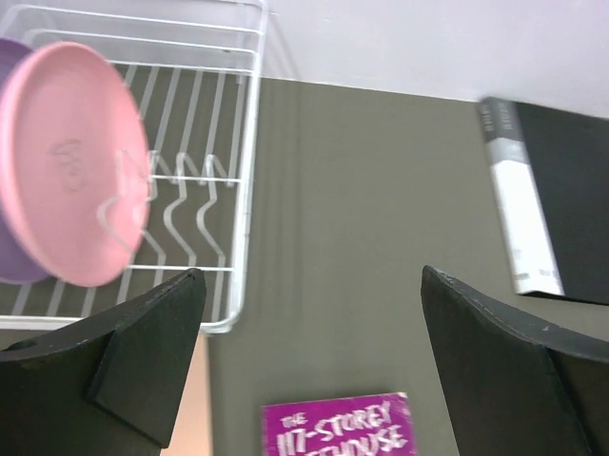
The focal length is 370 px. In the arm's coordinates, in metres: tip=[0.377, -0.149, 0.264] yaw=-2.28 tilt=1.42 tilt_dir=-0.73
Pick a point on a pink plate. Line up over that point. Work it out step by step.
Pink plate: at (74, 147)
Going straight down, the gripper lands at: (277, 378)
Error right in the picture ≈ -0.184 m
Error up in the picture ≈ 0.153 m
Picture right, in the arm's axes = (cos(yaw), sin(yaw)) = (cos(-2.28), sin(-2.28)) = (-0.651, -0.759)
Picture up, in the arm's axes = (-sin(yaw), cos(yaw)) = (0.759, -0.651)
Move = error right * picture right + error up * picture up = -0.184 * (-0.651, -0.759) + 0.153 * (0.759, -0.651) = (0.236, 0.040) m
Goal = tip + move = (0.377, -0.149) + (0.236, 0.040) = (0.613, -0.109) m
Length of the move = sqrt(0.236^2 + 0.040^2) = 0.239 m
Lined up to begin with (within 0.02 m)? 0.239 >= 0.02, so no
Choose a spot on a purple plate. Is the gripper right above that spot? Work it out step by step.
Purple plate: at (17, 268)
Going straight down, the gripper lands at: (277, 378)
Error right in the picture ≈ -0.209 m
Error up in the picture ≈ 0.058 m
Picture right, in the arm's axes = (cos(yaw), sin(yaw)) = (cos(-2.28), sin(-2.28)) = (-0.651, -0.759)
Picture up, in the arm's axes = (-sin(yaw), cos(yaw)) = (0.759, -0.651)
Move = error right * picture right + error up * picture up = -0.209 * (-0.651, -0.759) + 0.058 * (0.759, -0.651) = (0.180, 0.121) m
Goal = tip + move = (0.377, -0.149) + (0.180, 0.121) = (0.557, -0.028) m
Length of the move = sqrt(0.180^2 + 0.121^2) = 0.217 m
Lined up (within 0.02 m)? 0.217 >= 0.02, so no
